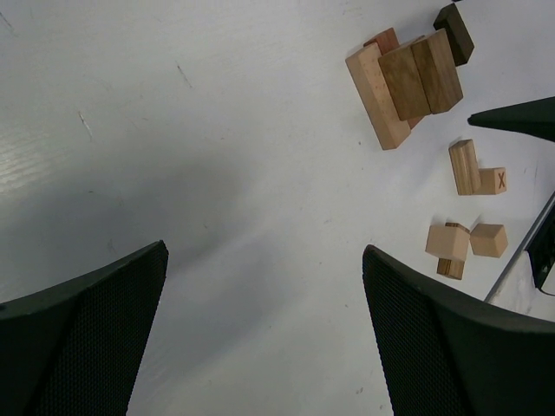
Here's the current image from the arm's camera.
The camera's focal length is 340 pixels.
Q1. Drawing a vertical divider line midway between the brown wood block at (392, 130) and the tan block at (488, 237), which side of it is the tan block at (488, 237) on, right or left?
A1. right

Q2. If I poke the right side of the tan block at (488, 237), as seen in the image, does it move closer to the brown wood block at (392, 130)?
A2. yes

